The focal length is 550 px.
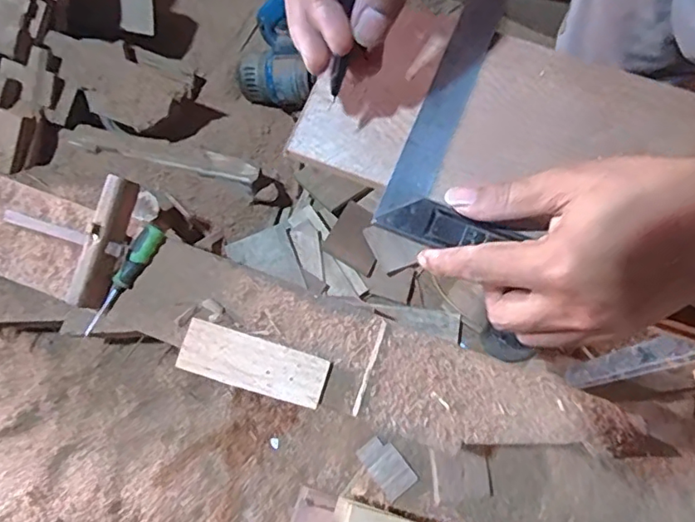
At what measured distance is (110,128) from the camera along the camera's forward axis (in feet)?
3.339

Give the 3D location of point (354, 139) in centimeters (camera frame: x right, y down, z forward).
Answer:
(0.4, -7.8, 34.7)

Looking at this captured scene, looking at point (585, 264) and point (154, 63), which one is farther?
point (154, 63)

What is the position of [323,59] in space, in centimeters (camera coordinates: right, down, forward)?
(-1.3, -11.2, 30.3)

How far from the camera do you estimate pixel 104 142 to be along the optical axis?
1.003 meters

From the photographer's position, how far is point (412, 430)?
2.462 ft

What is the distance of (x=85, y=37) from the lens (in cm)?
97.8

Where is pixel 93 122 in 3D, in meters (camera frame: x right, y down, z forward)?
(-0.472, -0.257, 1.013)

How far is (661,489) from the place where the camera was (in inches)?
38.87

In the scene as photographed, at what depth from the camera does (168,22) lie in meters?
1.159

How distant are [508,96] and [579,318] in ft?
0.517

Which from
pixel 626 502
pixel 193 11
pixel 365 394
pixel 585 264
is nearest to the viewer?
pixel 585 264

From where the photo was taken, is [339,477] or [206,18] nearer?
[339,477]

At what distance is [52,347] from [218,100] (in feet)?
1.960

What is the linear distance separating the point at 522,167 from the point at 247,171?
2.533 ft

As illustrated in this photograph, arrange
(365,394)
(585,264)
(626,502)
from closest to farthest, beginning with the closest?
(585,264)
(365,394)
(626,502)

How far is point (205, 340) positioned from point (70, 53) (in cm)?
56.9

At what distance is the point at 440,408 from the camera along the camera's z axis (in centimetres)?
75.2

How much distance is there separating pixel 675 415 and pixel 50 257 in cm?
116.5

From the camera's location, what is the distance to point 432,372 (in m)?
0.763

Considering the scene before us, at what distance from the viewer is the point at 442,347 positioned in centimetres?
77.8

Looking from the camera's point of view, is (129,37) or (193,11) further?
(193,11)

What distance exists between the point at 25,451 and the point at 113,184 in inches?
22.74
